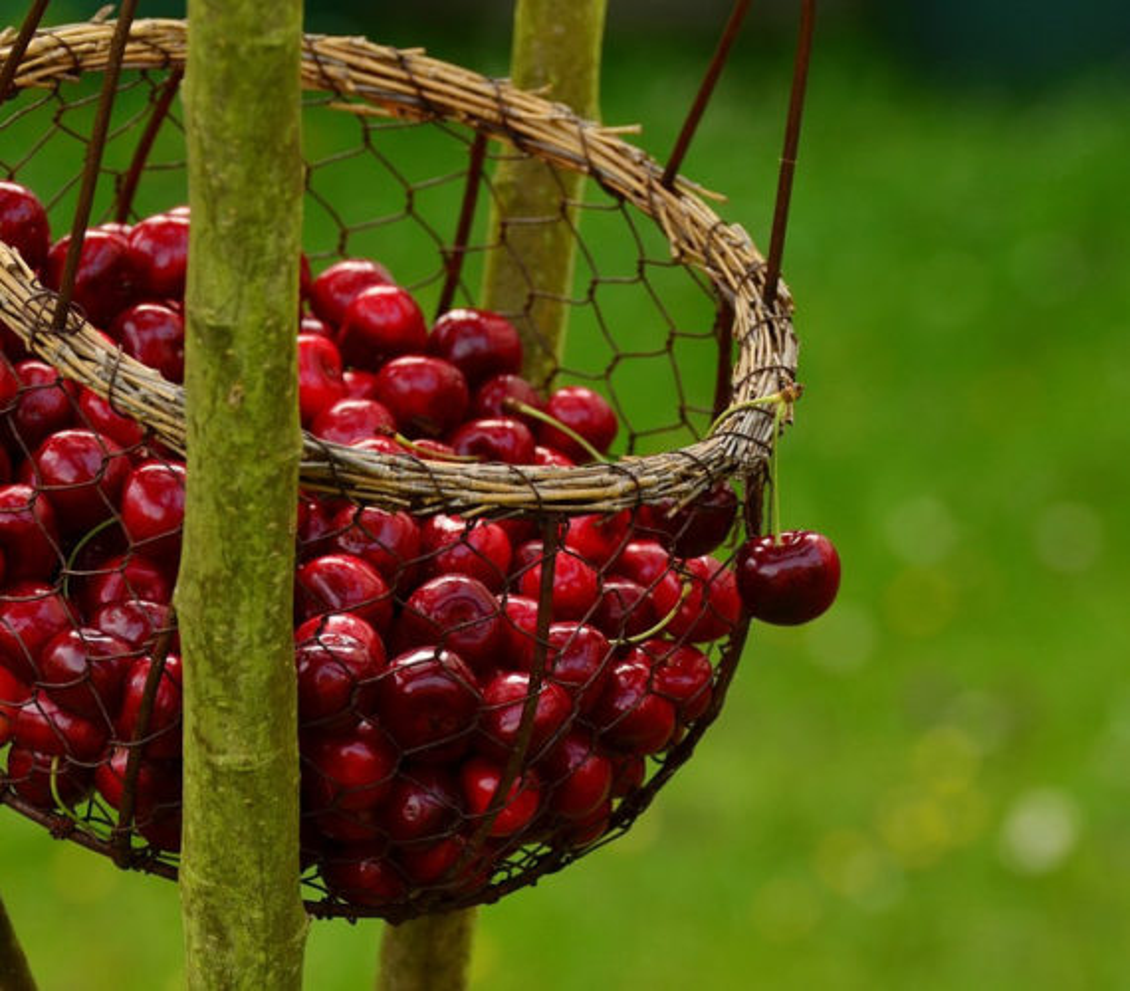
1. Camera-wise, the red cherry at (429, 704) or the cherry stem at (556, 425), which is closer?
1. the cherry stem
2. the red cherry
2. the red cherry
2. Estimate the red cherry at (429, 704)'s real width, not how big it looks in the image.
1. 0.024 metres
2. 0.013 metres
1. 0.024 metres
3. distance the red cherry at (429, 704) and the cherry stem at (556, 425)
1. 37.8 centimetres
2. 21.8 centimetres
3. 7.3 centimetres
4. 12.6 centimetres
4. 12.6 centimetres
